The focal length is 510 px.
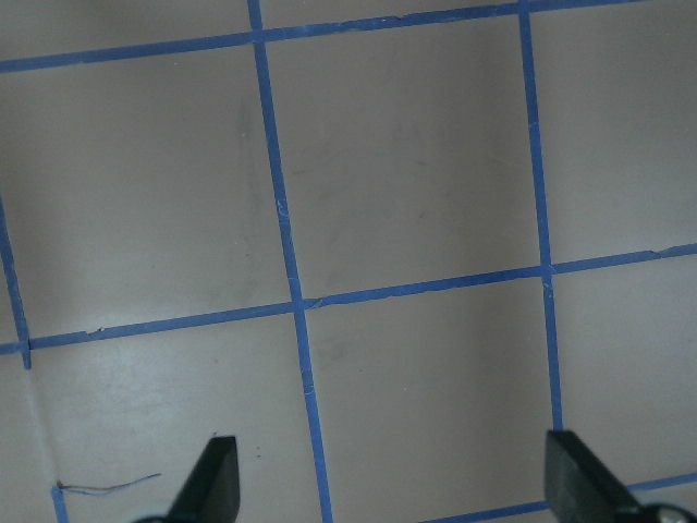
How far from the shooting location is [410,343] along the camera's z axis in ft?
1.58

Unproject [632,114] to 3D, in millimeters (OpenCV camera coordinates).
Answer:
(262, -136, 470)

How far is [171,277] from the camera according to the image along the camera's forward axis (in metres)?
0.46

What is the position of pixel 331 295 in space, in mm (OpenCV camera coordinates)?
(-18, 32, 469)

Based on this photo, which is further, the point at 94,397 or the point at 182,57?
the point at 94,397

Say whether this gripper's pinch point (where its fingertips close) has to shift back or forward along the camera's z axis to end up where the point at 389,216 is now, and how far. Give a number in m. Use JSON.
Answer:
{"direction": "forward", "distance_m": 0.304}

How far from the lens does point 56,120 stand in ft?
1.41

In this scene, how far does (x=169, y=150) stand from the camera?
1.447ft

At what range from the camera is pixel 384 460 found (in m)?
0.49

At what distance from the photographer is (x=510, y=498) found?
0.51 metres

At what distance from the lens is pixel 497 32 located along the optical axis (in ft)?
1.48

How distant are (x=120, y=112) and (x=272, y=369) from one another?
0.865ft

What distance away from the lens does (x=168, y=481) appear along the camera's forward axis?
1.572 ft

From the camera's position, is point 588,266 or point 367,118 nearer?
point 367,118

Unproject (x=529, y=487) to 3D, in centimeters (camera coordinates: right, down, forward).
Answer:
(18.1, 22.8, 51.0)

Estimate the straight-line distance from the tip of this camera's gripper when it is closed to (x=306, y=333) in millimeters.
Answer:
316

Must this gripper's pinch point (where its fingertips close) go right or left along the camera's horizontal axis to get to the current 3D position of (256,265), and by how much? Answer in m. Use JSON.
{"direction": "left", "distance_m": 0.097}

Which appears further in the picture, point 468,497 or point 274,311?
point 468,497

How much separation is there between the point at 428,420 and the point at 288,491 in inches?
6.01

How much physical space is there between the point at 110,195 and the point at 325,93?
0.21m

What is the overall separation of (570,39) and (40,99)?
46.6 cm

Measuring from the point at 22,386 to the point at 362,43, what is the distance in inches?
17.04

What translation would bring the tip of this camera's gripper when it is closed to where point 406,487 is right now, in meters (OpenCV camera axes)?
(0.043, 0.165, 0.339)

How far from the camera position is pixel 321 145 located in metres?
0.45

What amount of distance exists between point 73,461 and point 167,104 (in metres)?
0.34
